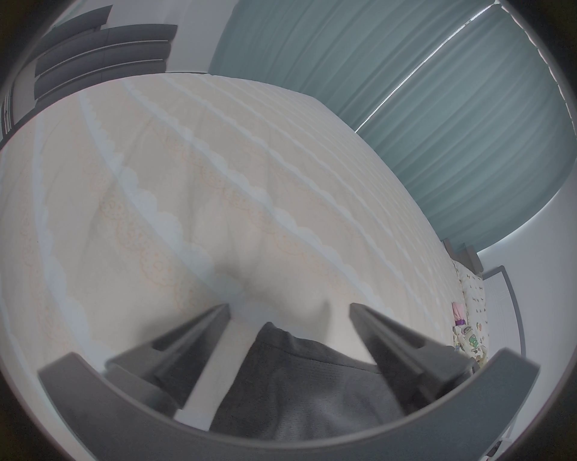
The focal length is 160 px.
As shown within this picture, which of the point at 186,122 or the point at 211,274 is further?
the point at 186,122

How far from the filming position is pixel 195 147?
0.129 meters

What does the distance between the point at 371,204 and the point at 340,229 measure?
151 mm

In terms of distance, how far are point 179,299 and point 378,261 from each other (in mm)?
224

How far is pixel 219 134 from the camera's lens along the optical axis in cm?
15.7

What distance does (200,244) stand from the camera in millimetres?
93

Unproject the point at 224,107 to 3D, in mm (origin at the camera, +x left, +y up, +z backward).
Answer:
(101, 195, -196)

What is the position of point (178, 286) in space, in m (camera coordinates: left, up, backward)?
(0.062, -0.032, -0.075)

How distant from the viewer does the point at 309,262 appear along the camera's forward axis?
132 mm

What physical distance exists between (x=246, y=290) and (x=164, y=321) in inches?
2.03

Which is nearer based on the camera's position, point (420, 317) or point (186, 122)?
point (186, 122)

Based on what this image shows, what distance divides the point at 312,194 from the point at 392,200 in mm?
362

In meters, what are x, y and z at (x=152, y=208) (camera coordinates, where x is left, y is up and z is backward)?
(0.092, 0.015, -0.085)

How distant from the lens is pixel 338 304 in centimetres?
12.6

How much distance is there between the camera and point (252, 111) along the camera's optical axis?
233 millimetres

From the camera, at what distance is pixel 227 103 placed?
20.8cm

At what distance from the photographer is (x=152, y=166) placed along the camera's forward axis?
0.097 metres

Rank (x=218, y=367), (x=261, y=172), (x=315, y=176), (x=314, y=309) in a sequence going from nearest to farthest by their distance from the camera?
(x=218, y=367)
(x=314, y=309)
(x=261, y=172)
(x=315, y=176)

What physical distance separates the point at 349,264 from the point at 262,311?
4.19 inches

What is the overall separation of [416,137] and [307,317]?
1416 mm

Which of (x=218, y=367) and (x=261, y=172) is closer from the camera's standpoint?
(x=218, y=367)

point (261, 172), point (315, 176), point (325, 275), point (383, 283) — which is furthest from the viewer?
point (315, 176)

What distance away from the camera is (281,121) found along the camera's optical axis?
267mm
